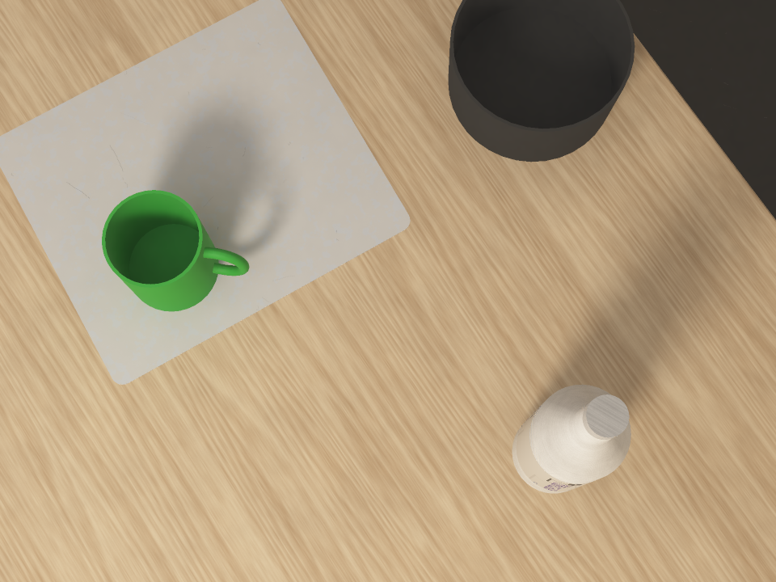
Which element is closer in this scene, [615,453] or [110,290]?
[615,453]

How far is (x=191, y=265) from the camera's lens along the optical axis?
108.9cm

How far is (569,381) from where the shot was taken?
3.857 ft

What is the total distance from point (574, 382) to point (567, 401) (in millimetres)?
222

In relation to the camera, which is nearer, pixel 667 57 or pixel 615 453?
pixel 615 453

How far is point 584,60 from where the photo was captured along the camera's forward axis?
4.066 feet

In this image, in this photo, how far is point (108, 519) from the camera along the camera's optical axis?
3.772ft

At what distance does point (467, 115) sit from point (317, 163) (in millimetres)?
155

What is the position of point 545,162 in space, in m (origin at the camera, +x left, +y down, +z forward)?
(-0.154, -0.126, 1.221)

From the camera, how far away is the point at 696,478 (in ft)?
3.793

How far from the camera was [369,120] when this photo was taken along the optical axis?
1.231 m

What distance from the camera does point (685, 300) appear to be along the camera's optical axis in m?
1.192

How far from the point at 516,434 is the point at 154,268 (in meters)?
0.378

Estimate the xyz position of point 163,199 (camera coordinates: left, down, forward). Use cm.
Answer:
(20.2, -8.2, 112.0)

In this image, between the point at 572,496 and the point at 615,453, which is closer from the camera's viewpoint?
the point at 615,453

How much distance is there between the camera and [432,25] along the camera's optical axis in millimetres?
1252

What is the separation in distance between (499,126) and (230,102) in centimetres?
27.5
